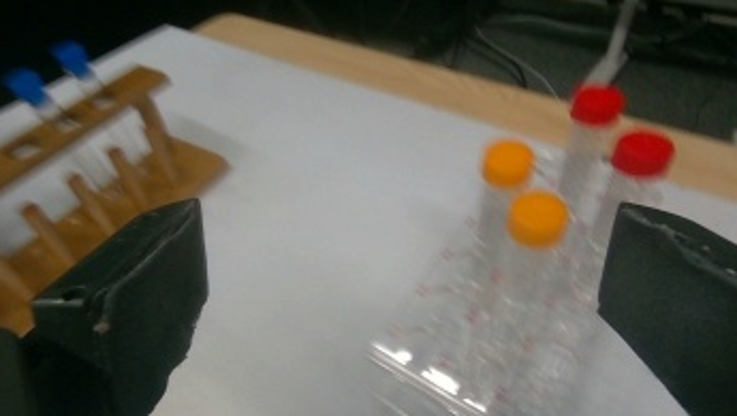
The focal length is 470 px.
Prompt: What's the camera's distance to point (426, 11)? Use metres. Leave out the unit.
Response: 1.555

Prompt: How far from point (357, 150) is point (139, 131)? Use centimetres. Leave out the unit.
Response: 21.6

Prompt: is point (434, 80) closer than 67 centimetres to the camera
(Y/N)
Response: Y.

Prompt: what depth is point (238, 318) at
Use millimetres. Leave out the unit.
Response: 287

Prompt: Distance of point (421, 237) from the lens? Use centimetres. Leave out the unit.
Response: 32.3

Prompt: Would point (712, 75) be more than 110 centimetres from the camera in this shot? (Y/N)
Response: Y.

